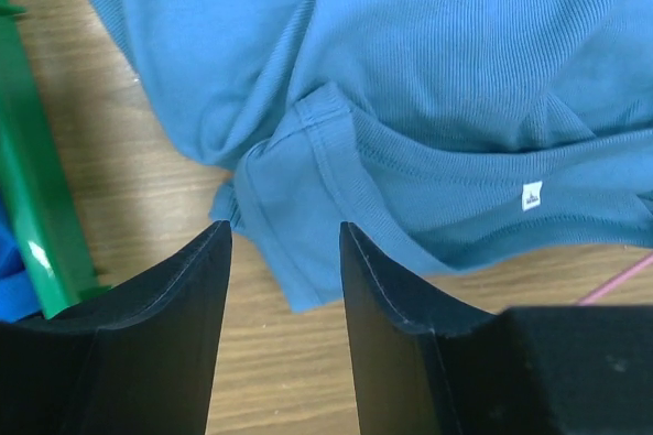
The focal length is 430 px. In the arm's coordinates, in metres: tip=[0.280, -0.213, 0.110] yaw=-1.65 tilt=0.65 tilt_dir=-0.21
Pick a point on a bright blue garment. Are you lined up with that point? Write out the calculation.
Bright blue garment: pixel (428, 77)
Where the gripper would land if lowered straight down: (279, 199)
Offset right in the picture ≈ 0.071 m
Offset up in the picture ≈ 0.053 m
Picture right, in the arm's axes = (cos(yaw), sin(yaw)) = (cos(-1.65), sin(-1.65)) = (-0.079, -0.997)
Picture up, in the arm's axes = (-sin(yaw), cos(yaw)) = (0.997, -0.079)
Move = offset right × picture right + offset up × picture up = 0.071 × (-0.079, -0.997) + 0.053 × (0.997, -0.079) = (0.047, -0.075) m
New position = tip + move = (0.280, -0.213) + (0.047, -0.075) = (0.327, -0.288) m
Length of the move = √(0.047² + (-0.075)²) = 0.089 m
Lined up (within 0.02 m)? 0.089 ≥ 0.02, so no
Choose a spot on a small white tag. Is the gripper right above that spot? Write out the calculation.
Small white tag: pixel (532, 189)
Where the gripper would land if lowered straight down: (279, 199)
Offset right in the picture ≈ 0.139 m
Offset up in the picture ≈ -0.007 m (measured in the arm's xy plane; from this camera angle, the point appears above the landing spot)
Picture right, in the arm's axes = (cos(yaw), sin(yaw)) = (cos(-1.65), sin(-1.65)) = (-0.079, -0.997)
Picture up, in the arm's axes = (-sin(yaw), cos(yaw)) = (0.997, -0.079)
Move = offset right × picture right + offset up × picture up = 0.139 × (-0.079, -0.997) + (-0.007) × (0.997, -0.079) = (-0.018, -0.138) m
New position = tip + move = (0.280, -0.213) + (-0.018, -0.138) = (0.262, -0.351) m
Length of the move = √((-0.018)² + (-0.138)²) = 0.139 m
Lined up (within 0.02 m)? 0.139 ≥ 0.02, so no
